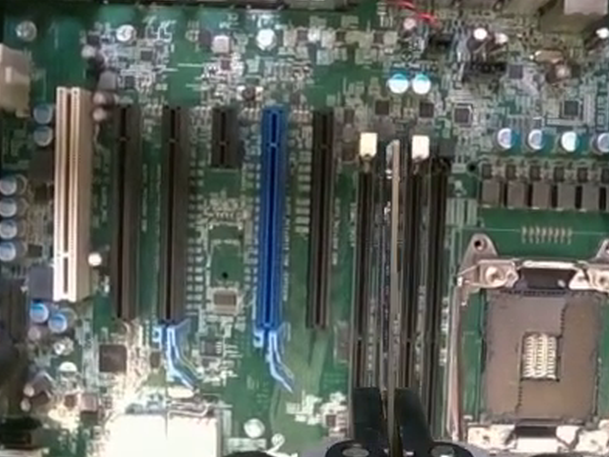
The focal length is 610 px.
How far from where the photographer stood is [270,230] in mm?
252

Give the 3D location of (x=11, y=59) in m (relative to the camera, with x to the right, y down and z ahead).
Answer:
(-0.115, -0.067, 0.245)

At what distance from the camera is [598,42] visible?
23.9 cm

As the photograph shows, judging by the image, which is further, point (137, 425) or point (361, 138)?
point (137, 425)

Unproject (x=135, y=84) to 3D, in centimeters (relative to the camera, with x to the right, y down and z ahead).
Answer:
(-7.0, -6.0, 25.8)

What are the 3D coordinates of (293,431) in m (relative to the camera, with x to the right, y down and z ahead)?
(-0.004, 0.087, 0.263)

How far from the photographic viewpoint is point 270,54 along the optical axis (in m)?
0.255

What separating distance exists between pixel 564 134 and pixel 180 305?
174mm

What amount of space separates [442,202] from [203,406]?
0.133 metres

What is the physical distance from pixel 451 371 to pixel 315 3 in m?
0.163

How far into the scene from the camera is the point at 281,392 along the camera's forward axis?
0.863 ft

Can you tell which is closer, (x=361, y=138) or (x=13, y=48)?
(x=361, y=138)

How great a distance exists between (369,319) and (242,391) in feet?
0.205

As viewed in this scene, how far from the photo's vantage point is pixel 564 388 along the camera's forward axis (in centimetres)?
25.4

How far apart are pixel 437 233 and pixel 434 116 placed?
49 millimetres

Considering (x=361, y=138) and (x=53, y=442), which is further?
(x=53, y=442)

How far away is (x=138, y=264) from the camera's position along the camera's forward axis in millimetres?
262

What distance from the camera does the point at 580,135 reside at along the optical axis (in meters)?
0.249

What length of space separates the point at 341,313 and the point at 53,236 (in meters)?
0.126

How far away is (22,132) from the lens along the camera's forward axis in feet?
0.857

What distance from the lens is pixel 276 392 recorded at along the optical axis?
0.263 m
